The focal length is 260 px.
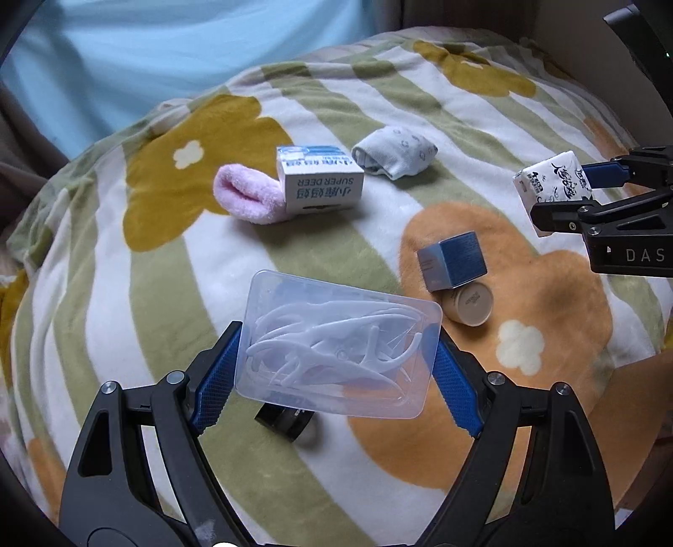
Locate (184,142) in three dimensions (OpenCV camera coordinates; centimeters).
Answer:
(-21.3, -16.0, 28.9)

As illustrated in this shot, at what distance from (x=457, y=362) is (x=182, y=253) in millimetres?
236

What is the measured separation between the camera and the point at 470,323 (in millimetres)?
166

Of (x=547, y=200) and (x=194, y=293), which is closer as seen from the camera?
(x=547, y=200)

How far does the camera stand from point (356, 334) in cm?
10.6

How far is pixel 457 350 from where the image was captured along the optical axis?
8.9 centimetres

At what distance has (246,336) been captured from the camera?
0.10 meters

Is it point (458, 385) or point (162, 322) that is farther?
point (162, 322)

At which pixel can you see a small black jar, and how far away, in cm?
(282,420), 14.4 cm

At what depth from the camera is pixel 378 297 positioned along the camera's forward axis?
0.11 meters

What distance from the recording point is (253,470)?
13.8cm

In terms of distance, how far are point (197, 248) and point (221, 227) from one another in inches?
1.20

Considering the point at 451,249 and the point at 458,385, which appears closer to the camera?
the point at 458,385

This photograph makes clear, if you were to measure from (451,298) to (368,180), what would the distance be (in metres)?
0.14

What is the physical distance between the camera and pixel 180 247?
219 millimetres

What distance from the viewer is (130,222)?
0.25 meters

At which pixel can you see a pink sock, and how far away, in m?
(246,197), 0.208 m

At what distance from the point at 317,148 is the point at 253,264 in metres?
0.13

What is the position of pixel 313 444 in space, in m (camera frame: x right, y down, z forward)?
(-0.017, 0.137, 0.155)
